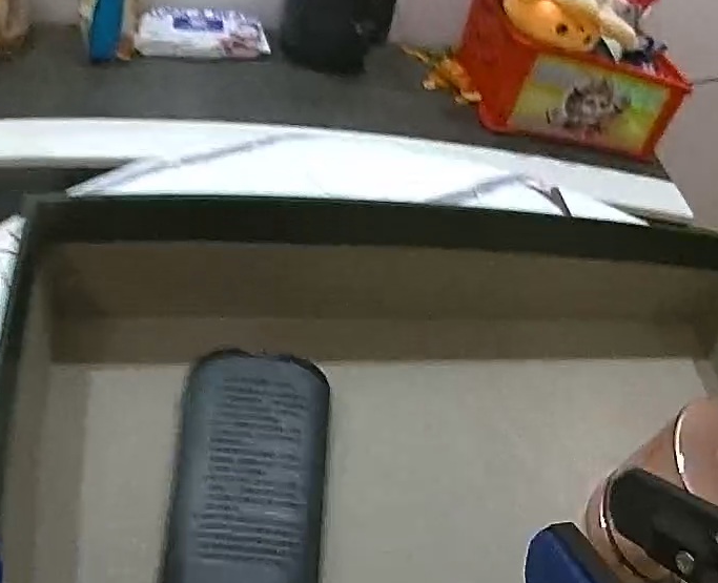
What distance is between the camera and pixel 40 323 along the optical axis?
0.171 metres

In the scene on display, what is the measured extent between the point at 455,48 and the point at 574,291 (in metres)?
0.932

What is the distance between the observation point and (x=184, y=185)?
0.851 feet

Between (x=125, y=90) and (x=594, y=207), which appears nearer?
(x=594, y=207)

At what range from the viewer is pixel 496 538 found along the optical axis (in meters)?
0.189

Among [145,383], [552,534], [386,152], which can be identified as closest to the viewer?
[552,534]

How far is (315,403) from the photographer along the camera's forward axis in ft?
0.629

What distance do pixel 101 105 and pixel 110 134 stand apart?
67 mm

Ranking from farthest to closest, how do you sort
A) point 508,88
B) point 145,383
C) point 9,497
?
point 508,88
point 145,383
point 9,497

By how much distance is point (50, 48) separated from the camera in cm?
84.4

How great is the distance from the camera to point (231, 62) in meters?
0.898

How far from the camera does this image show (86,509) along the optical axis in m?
0.165

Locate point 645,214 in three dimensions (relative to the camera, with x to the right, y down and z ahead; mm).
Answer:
(440, -121, 917)

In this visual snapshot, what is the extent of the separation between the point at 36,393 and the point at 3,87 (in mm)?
782

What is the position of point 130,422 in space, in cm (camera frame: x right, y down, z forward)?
(-6.9, 4.0, 18.6)

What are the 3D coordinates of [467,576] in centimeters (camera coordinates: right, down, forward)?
(3.5, 8.4, 17.9)

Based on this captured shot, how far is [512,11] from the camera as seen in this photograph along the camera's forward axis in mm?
814

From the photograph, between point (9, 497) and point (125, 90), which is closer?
point (9, 497)

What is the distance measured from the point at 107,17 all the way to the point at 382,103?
15.86 inches

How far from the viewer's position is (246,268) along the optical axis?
0.652 ft

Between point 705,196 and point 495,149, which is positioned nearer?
point 495,149

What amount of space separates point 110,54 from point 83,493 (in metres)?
0.812

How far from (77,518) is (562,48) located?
0.856 metres
